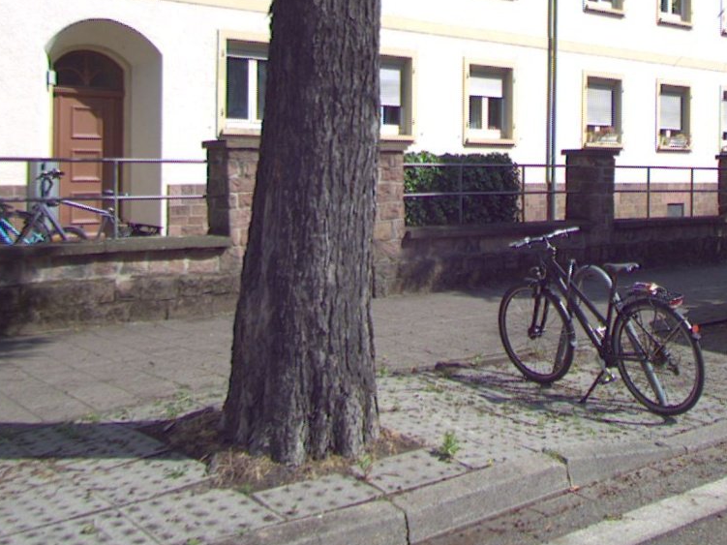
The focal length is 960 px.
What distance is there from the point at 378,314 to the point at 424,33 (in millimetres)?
10348

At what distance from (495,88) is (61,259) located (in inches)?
507

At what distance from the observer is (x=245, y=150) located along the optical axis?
15987 mm

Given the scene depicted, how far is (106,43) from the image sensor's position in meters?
15.1

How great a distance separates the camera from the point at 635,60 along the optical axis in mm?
21937

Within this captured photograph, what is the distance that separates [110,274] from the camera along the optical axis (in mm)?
8570

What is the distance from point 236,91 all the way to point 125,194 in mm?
10416

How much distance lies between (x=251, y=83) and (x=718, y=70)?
13.6 m

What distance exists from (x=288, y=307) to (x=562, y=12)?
43.8 ft

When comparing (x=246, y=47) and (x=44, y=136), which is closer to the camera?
(x=44, y=136)

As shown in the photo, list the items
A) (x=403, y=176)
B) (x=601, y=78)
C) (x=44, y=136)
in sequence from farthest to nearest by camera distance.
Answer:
(x=601, y=78), (x=44, y=136), (x=403, y=176)

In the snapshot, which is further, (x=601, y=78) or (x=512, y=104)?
(x=601, y=78)

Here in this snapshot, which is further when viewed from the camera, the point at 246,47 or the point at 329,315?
the point at 246,47

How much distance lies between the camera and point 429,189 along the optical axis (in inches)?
449

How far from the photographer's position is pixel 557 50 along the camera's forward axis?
20.1 metres

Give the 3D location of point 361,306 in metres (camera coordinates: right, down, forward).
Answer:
(-0.01, 0.31, 9.56)

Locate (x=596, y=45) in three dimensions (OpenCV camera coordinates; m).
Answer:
(5.28, -4.92, 21.06)

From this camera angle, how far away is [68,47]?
48.4ft

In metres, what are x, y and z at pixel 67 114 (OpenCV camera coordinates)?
(-4.56, -2.36, 15.01)

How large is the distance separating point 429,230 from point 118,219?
11.3ft

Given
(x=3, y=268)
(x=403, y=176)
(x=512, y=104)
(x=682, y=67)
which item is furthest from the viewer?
(x=682, y=67)

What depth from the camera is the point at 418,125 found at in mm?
18187

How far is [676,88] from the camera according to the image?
23.2 metres
